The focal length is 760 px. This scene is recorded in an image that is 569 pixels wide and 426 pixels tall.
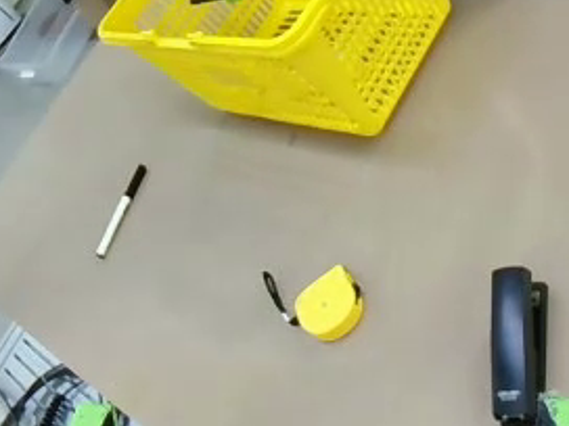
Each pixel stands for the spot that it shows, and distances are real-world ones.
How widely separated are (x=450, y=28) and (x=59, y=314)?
1.942 feet

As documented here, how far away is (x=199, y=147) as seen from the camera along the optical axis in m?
0.952

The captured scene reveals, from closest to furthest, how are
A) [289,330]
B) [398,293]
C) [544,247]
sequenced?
[544,247] → [398,293] → [289,330]

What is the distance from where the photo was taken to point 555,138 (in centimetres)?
65.3

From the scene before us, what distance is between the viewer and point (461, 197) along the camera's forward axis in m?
0.682

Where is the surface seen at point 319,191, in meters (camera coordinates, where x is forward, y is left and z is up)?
(0.790, -0.036, 0.023)

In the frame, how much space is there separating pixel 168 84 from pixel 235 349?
485 millimetres

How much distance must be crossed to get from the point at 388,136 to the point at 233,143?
220 millimetres

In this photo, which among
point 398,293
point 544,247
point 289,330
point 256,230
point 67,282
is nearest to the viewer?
point 544,247

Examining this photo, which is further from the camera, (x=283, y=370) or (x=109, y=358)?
(x=109, y=358)

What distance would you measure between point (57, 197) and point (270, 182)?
41.0cm

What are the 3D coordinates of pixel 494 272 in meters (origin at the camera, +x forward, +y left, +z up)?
(0.564, -0.160, -0.046)

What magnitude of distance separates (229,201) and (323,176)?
0.124m

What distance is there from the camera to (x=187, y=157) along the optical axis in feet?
3.140

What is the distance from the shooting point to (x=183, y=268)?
0.846 m

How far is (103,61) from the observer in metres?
1.248

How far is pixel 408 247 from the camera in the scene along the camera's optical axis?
0.685m

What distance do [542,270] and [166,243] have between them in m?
0.456

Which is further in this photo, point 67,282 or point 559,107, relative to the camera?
point 67,282

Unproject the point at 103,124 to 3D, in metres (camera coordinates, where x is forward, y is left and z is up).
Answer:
(1.130, 0.277, 0.134)

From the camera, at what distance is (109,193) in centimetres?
101.7

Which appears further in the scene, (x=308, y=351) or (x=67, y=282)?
(x=67, y=282)

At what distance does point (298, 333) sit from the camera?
706 mm
